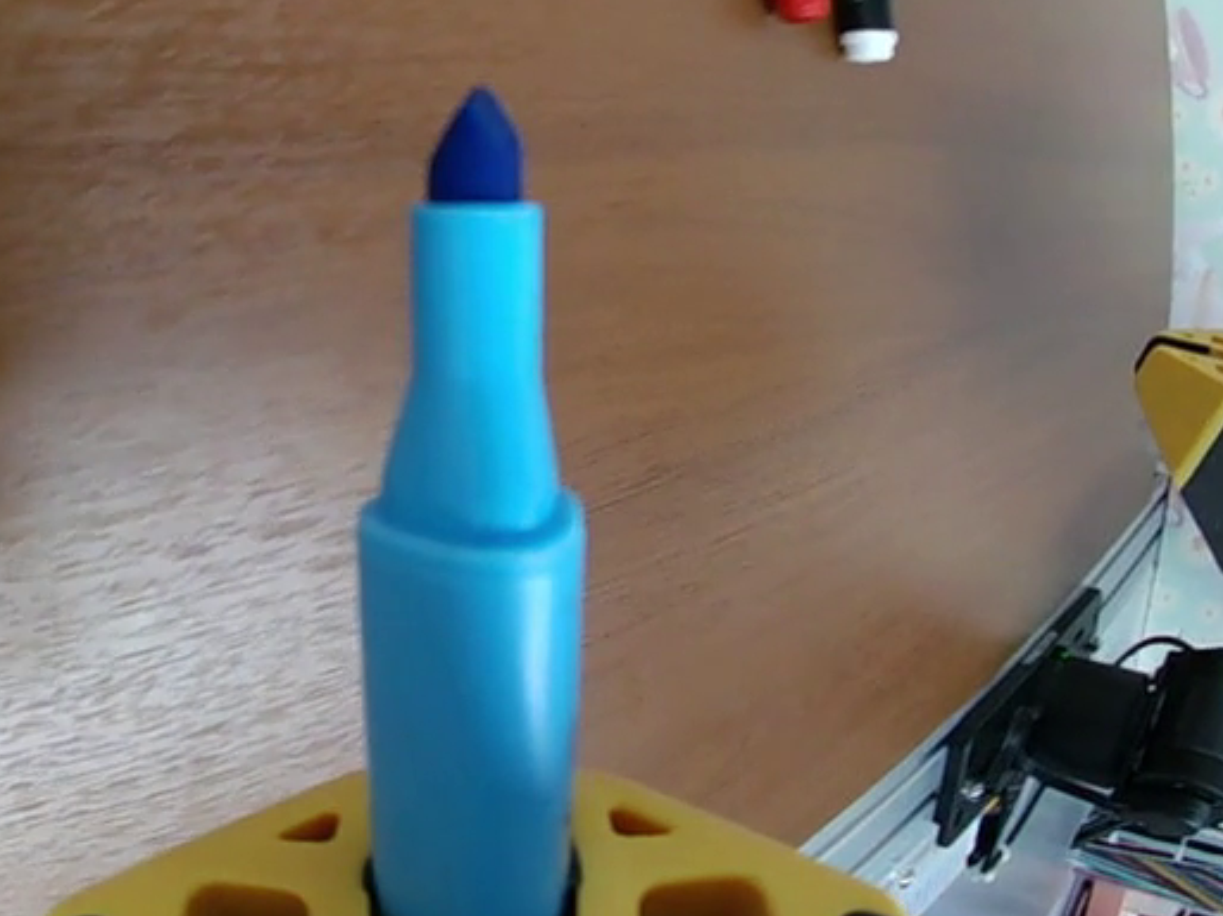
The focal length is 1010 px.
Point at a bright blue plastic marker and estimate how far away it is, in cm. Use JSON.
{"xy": [469, 529], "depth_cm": 5.6}
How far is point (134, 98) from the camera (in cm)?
14.2
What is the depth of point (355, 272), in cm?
16.9
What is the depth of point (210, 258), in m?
0.15
